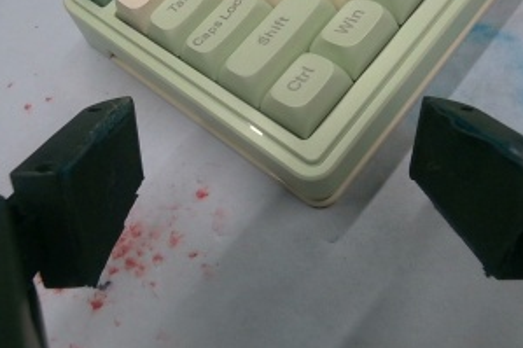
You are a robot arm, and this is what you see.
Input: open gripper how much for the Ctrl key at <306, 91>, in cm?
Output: 2.3 centimetres
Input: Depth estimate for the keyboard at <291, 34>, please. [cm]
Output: 11.4 centimetres
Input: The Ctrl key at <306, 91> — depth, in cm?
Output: 10.5 centimetres
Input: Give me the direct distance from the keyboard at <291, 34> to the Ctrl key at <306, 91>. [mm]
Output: 21 millimetres
